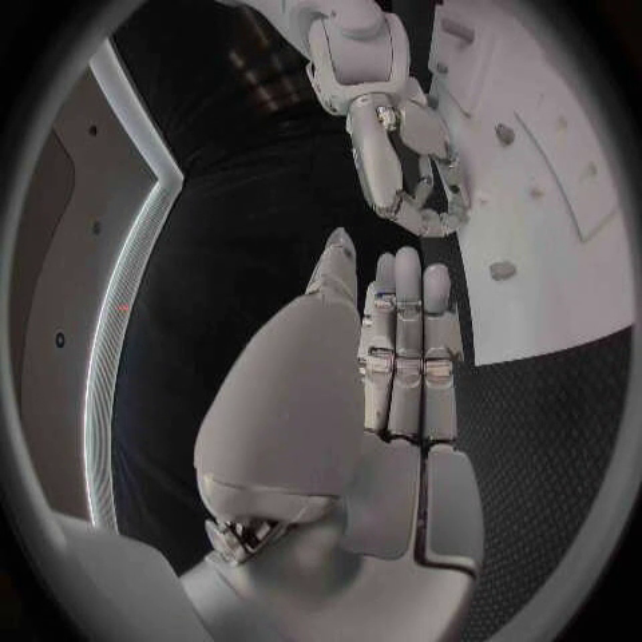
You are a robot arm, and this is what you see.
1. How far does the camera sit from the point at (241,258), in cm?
82.3 centimetres
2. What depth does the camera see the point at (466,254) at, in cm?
19.8 centimetres
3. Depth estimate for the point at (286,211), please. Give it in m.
0.852 metres
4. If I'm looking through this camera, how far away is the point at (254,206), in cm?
90.9 centimetres
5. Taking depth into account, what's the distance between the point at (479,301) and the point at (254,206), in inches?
42.0 inches
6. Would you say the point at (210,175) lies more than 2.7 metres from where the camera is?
No
